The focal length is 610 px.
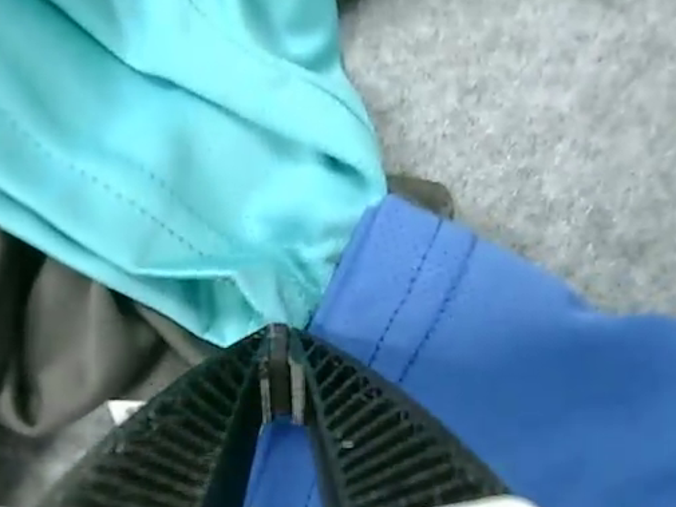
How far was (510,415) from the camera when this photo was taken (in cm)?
12.9

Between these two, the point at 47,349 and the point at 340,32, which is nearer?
the point at 47,349

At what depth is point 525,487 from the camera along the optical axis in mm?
129

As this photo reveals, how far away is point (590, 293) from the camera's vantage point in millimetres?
141

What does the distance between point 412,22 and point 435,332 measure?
0.071 metres

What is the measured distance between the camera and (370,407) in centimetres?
10.1

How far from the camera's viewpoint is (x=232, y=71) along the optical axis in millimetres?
116

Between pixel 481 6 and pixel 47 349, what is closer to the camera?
pixel 47 349

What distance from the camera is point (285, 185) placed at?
0.122 metres

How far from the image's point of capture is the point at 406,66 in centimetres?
13.9

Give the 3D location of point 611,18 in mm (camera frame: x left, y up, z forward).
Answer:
(-63, 54, 143)

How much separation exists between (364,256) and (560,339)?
0.143ft

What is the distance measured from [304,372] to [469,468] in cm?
3.5

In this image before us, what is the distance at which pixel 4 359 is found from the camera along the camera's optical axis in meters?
0.107

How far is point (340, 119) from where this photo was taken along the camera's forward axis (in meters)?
0.121

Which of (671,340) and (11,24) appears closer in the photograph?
(11,24)

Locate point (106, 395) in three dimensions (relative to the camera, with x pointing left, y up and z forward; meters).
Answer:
(0.043, -0.026, 0.113)

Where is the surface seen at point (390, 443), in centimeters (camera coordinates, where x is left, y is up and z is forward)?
(-0.8, -2.9, 9.3)

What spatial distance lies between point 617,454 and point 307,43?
0.107 metres

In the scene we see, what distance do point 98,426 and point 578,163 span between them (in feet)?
0.398

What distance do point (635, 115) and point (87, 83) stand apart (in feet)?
0.389
